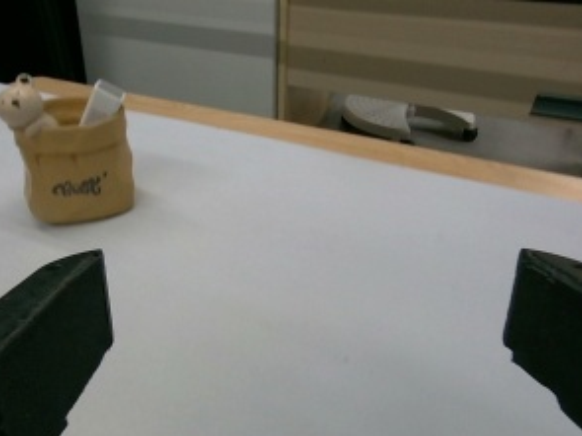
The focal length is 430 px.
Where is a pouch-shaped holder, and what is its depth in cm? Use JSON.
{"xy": [77, 156], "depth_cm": 29.2}
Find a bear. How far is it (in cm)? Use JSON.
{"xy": [16, 105], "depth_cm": 26.3}
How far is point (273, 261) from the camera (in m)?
0.292
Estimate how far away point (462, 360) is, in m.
0.228
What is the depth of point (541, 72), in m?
1.165
